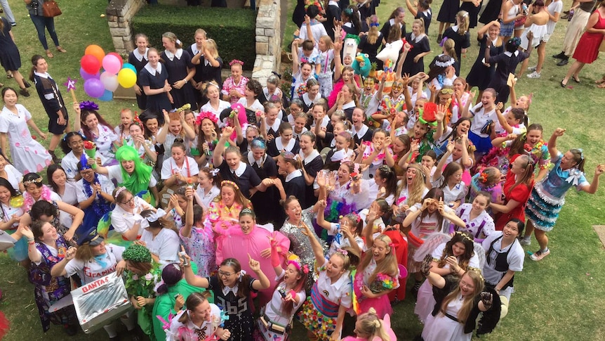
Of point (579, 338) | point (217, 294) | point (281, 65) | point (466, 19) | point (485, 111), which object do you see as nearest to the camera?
point (217, 294)

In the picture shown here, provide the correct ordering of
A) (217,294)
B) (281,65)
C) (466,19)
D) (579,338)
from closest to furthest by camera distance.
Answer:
(217,294) < (579,338) < (466,19) < (281,65)

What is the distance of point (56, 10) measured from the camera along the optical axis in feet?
30.7

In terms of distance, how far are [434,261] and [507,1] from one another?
760 centimetres

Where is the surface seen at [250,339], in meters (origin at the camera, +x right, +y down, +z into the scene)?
(-0.51, 1.67, 4.36)

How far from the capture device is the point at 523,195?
204 inches

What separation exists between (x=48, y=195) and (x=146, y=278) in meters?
1.78

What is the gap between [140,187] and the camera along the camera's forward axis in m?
5.29

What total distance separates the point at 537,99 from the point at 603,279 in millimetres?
4914

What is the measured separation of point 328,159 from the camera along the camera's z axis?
5715 mm

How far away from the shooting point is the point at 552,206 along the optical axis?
5.48 meters

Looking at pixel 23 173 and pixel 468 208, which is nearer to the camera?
pixel 468 208

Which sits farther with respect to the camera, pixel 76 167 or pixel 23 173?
pixel 23 173

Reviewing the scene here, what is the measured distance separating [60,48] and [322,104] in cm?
719

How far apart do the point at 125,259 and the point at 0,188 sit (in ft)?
6.12

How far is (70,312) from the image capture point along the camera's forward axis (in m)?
4.57

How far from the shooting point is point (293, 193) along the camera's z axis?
5.34 meters

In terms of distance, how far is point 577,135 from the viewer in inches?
335

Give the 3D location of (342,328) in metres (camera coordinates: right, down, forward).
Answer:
(0.41, 1.63, 4.55)

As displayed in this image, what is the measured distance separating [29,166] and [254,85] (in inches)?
138

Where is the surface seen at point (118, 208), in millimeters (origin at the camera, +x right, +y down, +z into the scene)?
(-1967, 405, 4711)

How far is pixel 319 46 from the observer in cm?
791
